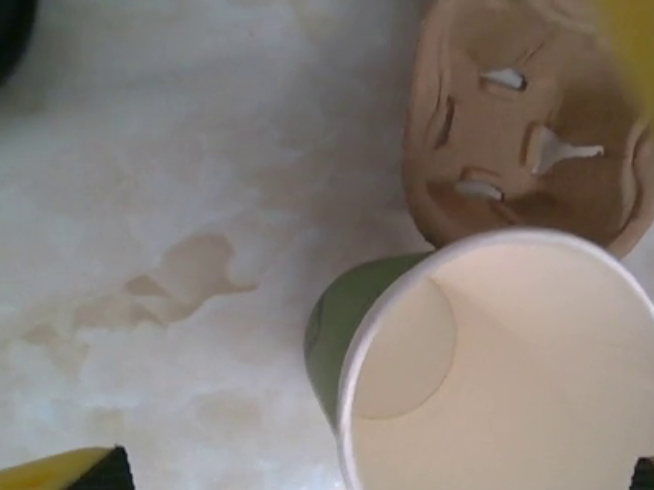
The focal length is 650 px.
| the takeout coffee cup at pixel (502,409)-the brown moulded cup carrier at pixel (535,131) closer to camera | the takeout coffee cup |
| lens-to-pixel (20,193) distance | 8.8 in |
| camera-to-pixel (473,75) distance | 10.2 in |
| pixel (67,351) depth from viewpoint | 9.0 in |
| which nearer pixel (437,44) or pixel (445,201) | pixel (437,44) |
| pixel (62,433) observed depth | 9.0 in |
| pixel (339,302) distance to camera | 8.8 in |
